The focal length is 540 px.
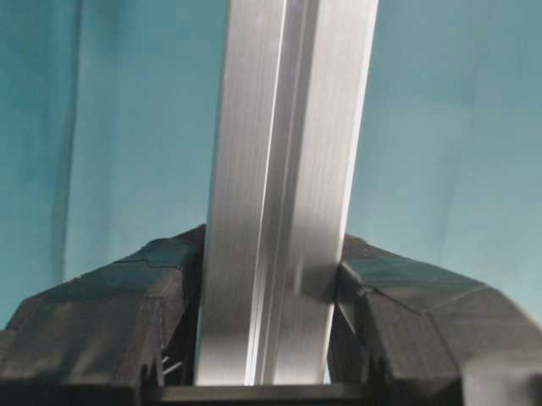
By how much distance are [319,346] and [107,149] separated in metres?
0.401

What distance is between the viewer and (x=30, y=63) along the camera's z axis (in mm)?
441

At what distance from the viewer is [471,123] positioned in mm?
458

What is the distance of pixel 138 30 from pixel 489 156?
1.050 feet

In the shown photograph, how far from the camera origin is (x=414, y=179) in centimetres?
46.6

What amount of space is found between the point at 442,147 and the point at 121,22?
11.63 inches

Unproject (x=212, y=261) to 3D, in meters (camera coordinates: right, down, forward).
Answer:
(-0.010, 0.013, 0.112)

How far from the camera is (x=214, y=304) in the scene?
0.371 ft

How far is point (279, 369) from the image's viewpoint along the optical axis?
0.381ft

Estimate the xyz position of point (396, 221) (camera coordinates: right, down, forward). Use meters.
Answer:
(0.118, 0.019, 0.471)

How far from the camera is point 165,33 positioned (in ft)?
1.518

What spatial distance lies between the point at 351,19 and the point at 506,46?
15.91 inches

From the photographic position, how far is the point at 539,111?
45.5cm

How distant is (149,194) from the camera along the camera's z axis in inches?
19.06

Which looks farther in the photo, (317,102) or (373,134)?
(373,134)

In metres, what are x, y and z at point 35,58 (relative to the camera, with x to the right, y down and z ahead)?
(-0.187, -0.117, 0.444)

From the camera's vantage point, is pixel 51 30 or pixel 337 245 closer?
pixel 337 245

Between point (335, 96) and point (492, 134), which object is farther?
point (492, 134)

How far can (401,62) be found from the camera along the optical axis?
1.483 ft

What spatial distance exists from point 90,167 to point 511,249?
0.380 metres

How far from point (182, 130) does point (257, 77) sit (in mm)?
378
